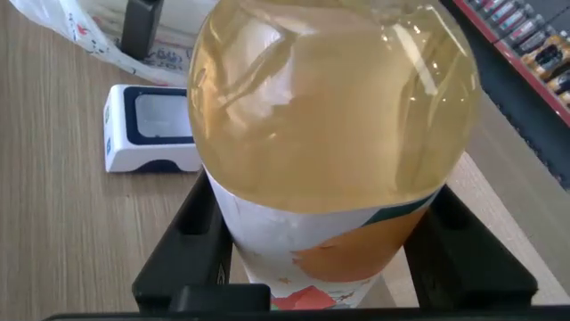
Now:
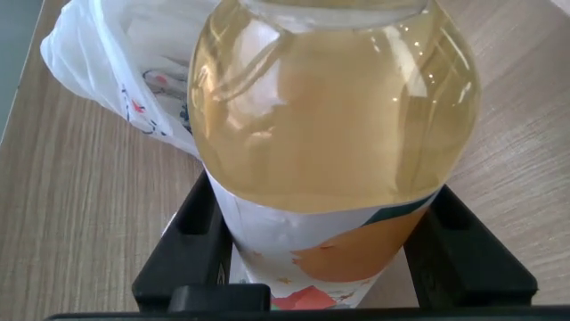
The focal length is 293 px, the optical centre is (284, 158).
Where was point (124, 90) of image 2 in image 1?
[70, 18]
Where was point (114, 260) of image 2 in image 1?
[72, 120]
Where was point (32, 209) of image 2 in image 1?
[13, 87]
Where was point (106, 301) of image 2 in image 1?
[69, 139]
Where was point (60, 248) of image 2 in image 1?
[36, 110]
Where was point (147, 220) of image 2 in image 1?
[92, 103]
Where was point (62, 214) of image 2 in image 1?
[34, 93]
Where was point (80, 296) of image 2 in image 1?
[53, 134]
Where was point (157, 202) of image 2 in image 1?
[98, 95]
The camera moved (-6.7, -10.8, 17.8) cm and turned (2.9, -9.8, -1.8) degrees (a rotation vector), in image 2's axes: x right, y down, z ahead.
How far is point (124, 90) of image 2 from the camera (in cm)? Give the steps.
In image 1: (70, 18)
Lens distortion: small
With the camera's turn undone = (70, 18) rotated by (-2.9, 9.8, 1.8) degrees = (146, 43)
Parallax in y = 43 − 90 = -47 px
Pixels from centre = 43 − 158 = -115 px
Depth = (focal length × move down − pixels from centre × move ahead) ÷ parallax = (293 × (-10.8) − (-115) × 17.8) ÷ (-47) = (-3164.4 − (-2047)) ÷ (-47) = -1117.4 ÷ (-47) = 23.8 cm
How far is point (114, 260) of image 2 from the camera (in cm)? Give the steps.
In image 1: (72, 120)
Lens distortion: small
With the camera's turn undone = (72, 120) rotated by (-2.9, 9.8, 1.8) degrees = (142, 133)
Parallax in y = 133 − 260 = -127 px
Pixels from centre = 133 − 158 = -25 px
Depth = (focal length × move down − pixels from centre × move ahead) ÷ parallax = (293 × (-10.8) − (-25) × 17.8) ÷ (-127) = (-3164.4 − (-445)) ÷ (-127) = -2719.4 ÷ (-127) = 21.4 cm
